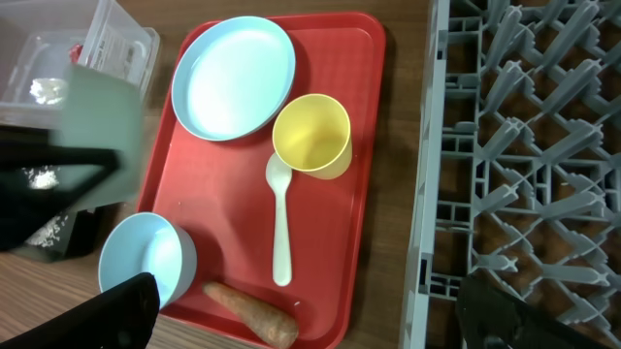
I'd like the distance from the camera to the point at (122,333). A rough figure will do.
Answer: 8 centimeters.
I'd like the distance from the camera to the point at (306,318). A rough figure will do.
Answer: 34 centimeters.
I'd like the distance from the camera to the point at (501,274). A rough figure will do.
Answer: 29 centimeters.
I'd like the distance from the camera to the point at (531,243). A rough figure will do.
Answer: 30 centimeters.
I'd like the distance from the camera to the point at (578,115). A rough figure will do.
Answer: 31 centimeters.
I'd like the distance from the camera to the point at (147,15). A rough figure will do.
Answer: 54 centimeters.
